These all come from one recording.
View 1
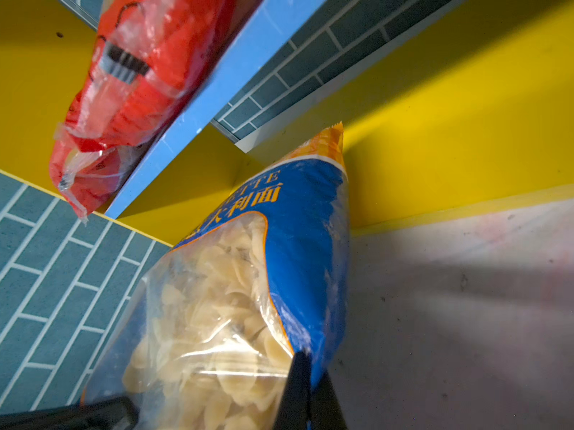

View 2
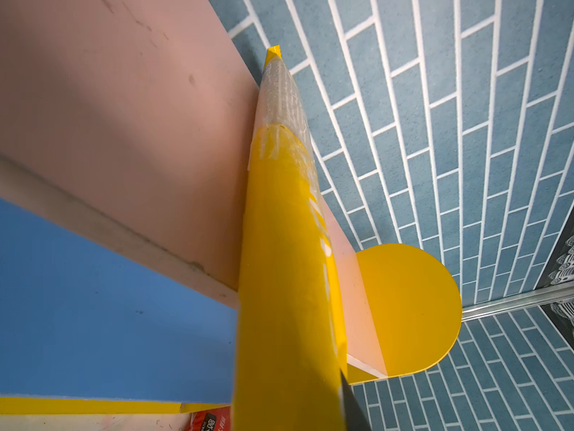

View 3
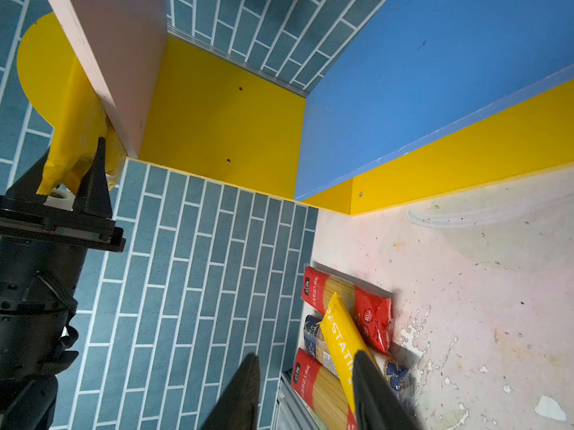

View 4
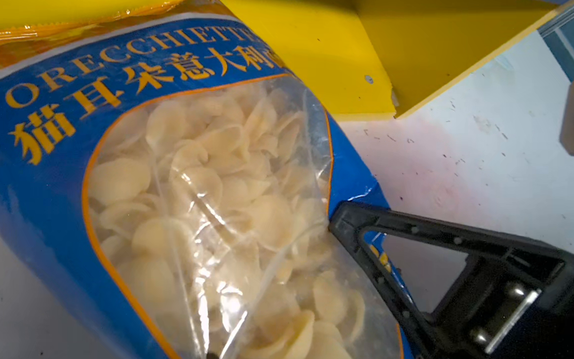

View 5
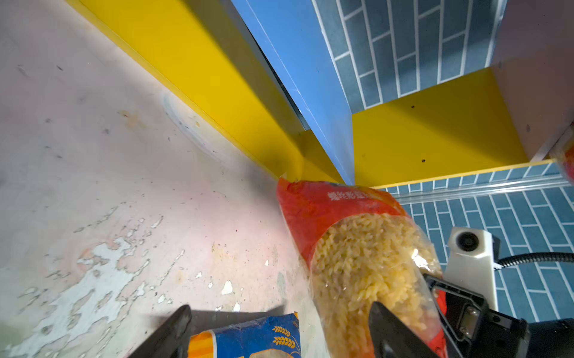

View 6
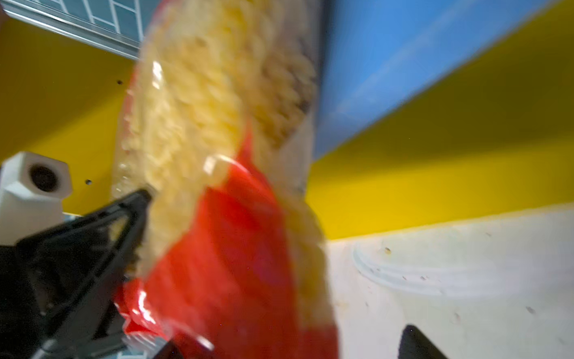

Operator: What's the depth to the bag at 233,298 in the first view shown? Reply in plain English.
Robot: From where the picture was taken, the bag at 233,298 in the first view shown is about 4.1 inches away.
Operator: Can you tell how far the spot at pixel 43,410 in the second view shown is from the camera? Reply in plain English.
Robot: The estimated depth of the spot at pixel 43,410 in the second view shown from the camera is 12.1 inches.
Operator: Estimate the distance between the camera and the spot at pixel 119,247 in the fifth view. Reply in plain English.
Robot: The z-distance from the camera to the spot at pixel 119,247 in the fifth view is 7.6 inches.
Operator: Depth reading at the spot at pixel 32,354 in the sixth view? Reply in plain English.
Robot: Relative to the camera, the spot at pixel 32,354 in the sixth view sits at a depth of 4.9 inches.
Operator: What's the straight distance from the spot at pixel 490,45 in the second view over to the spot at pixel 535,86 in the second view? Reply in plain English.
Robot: The estimated distance from the spot at pixel 535,86 in the second view to the spot at pixel 490,45 in the second view is 3.8 inches.
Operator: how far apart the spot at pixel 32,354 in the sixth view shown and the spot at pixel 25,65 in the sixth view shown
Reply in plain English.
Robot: The Euclidean distance from the spot at pixel 32,354 in the sixth view shown to the spot at pixel 25,65 in the sixth view shown measures 13.2 inches.
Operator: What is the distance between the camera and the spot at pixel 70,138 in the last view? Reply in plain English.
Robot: The spot at pixel 70,138 in the last view is at a depth of 12.8 inches.
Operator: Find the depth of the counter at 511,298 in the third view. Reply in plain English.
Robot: The z-distance from the camera to the counter at 511,298 in the third view is 9.5 inches.
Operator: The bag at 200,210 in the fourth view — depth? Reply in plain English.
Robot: In camera coordinates, the bag at 200,210 in the fourth view has a depth of 4.2 inches.
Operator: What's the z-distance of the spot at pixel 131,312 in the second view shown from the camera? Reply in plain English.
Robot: The camera is separated from the spot at pixel 131,312 in the second view shown by 12.5 inches.
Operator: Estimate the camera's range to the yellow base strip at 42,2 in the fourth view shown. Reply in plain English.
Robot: The z-distance from the camera to the yellow base strip at 42,2 in the fourth view shown is 7.4 inches.
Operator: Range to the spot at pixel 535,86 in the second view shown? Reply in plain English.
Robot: From where the picture was taken, the spot at pixel 535,86 in the second view shown is about 12.7 inches away.
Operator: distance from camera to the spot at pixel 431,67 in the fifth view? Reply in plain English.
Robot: In camera coordinates, the spot at pixel 431,67 in the fifth view has a depth of 18.0 inches.
